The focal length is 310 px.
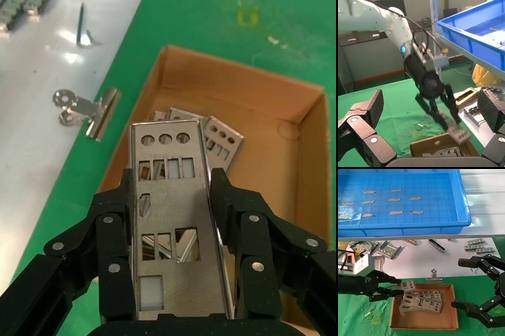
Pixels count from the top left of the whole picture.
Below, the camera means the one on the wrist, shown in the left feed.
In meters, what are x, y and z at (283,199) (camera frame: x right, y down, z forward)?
(0.125, 0.034, 0.338)

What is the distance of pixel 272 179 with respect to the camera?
1.148ft

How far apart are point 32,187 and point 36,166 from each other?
28 mm

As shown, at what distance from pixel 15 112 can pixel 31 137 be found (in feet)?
0.16

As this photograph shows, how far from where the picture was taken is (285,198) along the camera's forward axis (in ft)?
1.11

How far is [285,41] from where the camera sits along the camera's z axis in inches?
18.90

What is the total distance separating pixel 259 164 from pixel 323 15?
334mm

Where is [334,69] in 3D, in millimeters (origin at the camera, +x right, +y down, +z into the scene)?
(239, -142, 453)

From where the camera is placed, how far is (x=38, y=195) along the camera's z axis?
0.33 meters

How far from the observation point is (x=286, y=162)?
361 millimetres

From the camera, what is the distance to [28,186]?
1.088ft

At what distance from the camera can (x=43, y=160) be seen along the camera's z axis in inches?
13.75

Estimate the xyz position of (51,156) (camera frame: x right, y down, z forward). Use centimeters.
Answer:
(-13.7, -1.3, 35.3)

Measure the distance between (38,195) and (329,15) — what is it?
1.751 ft

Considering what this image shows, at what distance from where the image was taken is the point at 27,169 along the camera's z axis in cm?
34.2

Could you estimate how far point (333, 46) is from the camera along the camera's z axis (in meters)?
0.48
